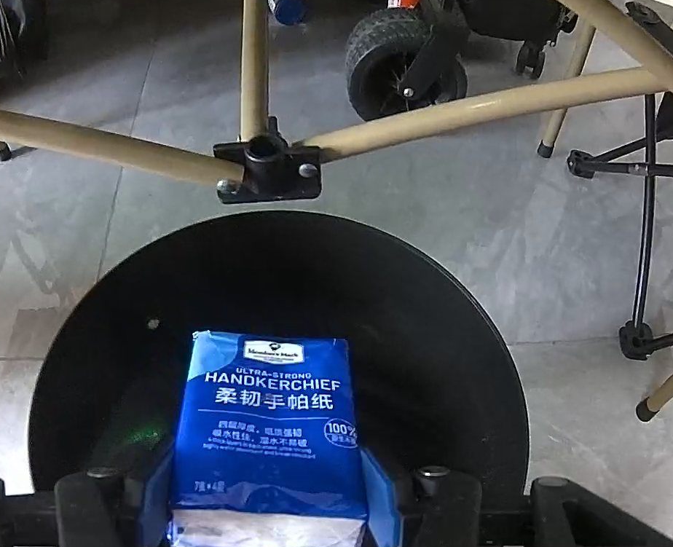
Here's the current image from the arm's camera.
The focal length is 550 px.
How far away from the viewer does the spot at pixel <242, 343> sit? Around 0.171m.
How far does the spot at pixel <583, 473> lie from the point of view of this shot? Roughly 0.485m from the viewpoint.
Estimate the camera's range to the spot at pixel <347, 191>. 0.694m.
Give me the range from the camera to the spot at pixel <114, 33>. It's roughly 0.945m from the lens.
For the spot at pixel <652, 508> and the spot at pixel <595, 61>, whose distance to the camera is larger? The spot at pixel <595, 61>, by depth.
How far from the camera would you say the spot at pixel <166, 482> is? 0.115m.
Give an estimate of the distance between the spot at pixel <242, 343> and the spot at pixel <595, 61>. Roughly 1.134m.
